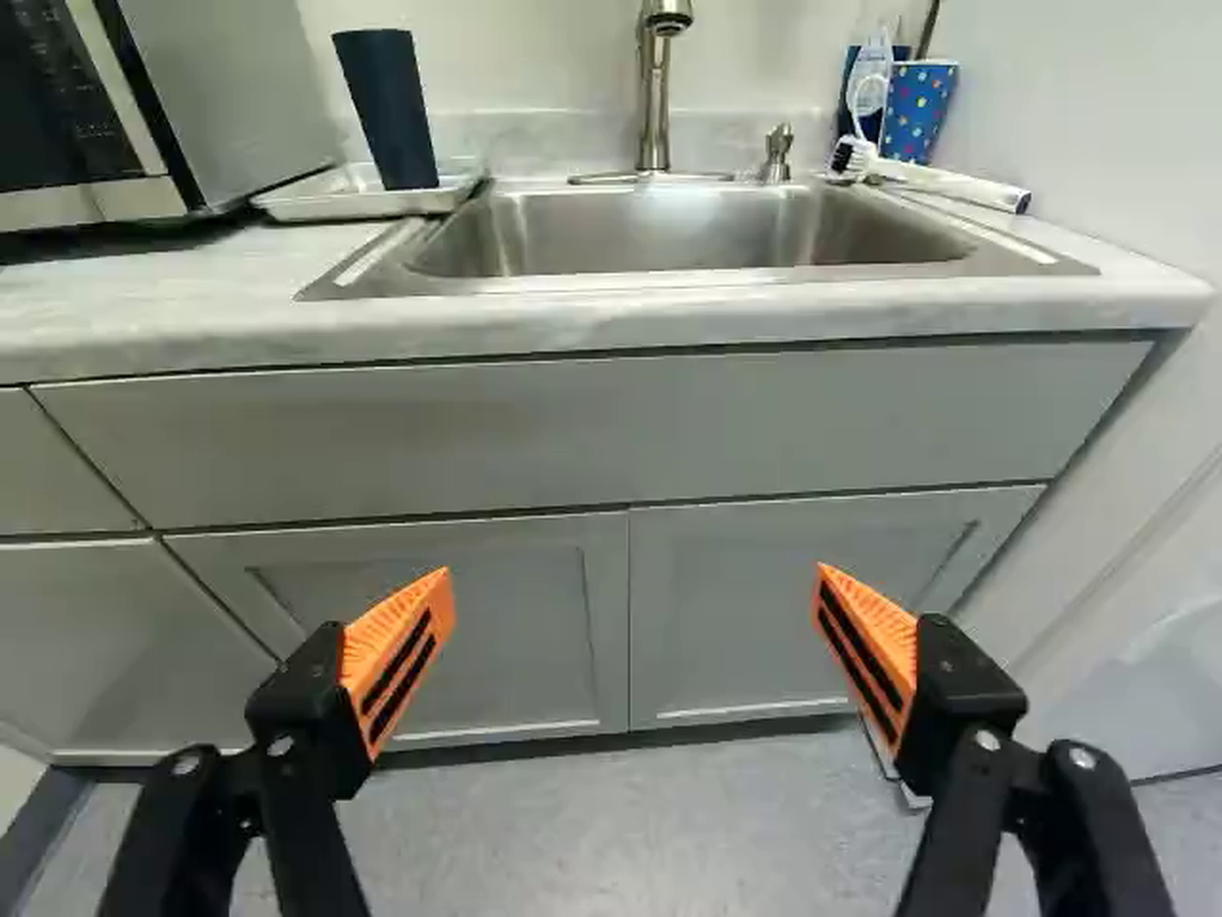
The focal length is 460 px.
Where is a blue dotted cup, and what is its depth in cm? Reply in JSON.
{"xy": [923, 85], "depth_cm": 61.7}
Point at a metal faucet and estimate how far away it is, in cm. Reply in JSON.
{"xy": [655, 62], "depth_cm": 60.2}
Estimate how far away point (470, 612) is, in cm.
53.4
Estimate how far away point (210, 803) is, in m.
0.10
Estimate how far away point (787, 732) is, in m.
0.89
